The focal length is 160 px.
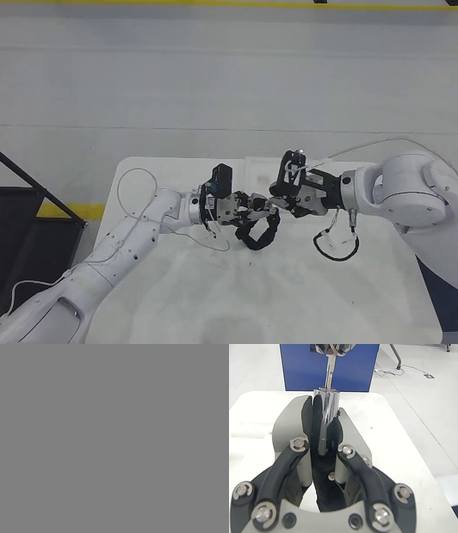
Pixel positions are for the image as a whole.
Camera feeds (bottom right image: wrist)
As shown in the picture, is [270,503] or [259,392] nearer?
[270,503]

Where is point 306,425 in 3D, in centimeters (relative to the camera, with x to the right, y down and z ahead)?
(-2.5, -0.9, 10.4)

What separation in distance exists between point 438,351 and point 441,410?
265.7 cm

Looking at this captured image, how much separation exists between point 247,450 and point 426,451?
4.337 feet

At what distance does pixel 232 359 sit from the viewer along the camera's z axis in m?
2.21

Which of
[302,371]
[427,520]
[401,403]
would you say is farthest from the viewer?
[401,403]

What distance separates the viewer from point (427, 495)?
1.246 ft

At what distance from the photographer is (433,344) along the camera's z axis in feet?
12.79

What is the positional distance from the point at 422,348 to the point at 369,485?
445.2cm

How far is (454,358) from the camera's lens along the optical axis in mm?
3178

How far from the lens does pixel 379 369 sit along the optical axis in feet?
7.99

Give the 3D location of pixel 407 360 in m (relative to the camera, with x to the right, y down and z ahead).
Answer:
(1.190, -1.429, 2.827)

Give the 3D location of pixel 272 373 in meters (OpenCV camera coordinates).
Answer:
(-0.993, -0.904, 1.991)

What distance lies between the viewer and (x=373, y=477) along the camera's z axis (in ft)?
0.27

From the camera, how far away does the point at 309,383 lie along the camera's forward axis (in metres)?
0.68

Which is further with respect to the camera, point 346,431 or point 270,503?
point 346,431

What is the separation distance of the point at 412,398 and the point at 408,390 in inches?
7.54

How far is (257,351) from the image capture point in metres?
2.57

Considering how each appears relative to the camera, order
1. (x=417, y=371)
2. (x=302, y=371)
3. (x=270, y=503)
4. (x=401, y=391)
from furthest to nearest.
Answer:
(x=417, y=371) → (x=401, y=391) → (x=302, y=371) → (x=270, y=503)

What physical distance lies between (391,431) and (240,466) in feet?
1.42

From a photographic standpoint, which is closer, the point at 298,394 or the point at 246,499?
the point at 246,499

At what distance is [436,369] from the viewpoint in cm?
264.9

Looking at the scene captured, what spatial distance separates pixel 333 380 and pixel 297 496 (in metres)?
0.65
